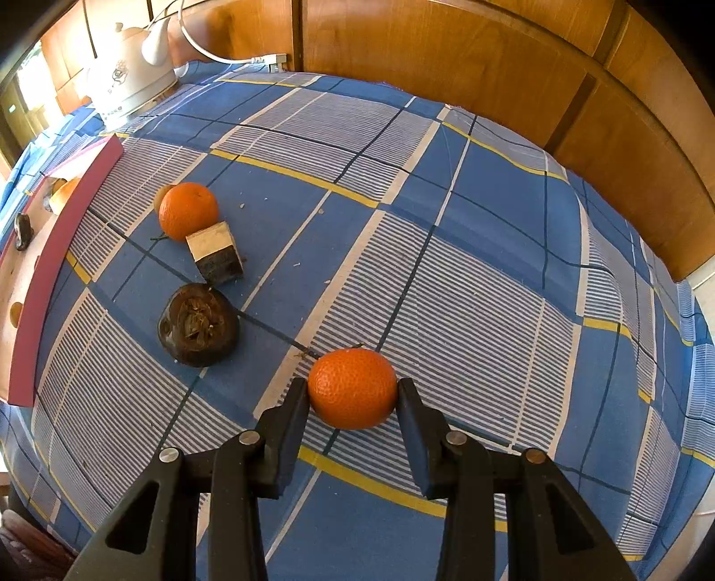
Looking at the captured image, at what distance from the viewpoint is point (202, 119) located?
8.67 inches

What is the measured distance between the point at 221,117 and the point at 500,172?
297 millimetres

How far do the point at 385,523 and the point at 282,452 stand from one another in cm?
8.3

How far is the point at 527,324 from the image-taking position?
156 millimetres

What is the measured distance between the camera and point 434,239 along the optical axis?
17.3 centimetres

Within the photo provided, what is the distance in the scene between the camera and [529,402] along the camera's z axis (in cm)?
13.6

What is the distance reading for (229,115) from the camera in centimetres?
22.2

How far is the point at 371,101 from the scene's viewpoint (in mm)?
239

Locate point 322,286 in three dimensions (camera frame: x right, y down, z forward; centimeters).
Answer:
(-1.7, -1.5, 15.6)

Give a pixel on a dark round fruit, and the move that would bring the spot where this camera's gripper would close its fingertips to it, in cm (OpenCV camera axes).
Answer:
[199,324], offset (-7.5, -3.1, -1.0)

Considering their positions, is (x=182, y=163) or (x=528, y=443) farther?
(x=182, y=163)

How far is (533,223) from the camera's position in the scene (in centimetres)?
18.9

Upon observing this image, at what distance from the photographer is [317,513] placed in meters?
0.107

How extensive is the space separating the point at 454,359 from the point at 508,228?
0.394 feet

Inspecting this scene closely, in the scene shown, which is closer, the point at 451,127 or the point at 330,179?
the point at 330,179

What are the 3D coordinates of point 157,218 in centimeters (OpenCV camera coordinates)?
(-15.4, -7.4, 16.8)

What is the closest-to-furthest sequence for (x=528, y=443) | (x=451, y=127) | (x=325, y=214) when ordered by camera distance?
(x=528, y=443), (x=325, y=214), (x=451, y=127)

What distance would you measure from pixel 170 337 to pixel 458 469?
137mm

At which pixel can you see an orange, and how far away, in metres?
(352, 388), 0.100 metres
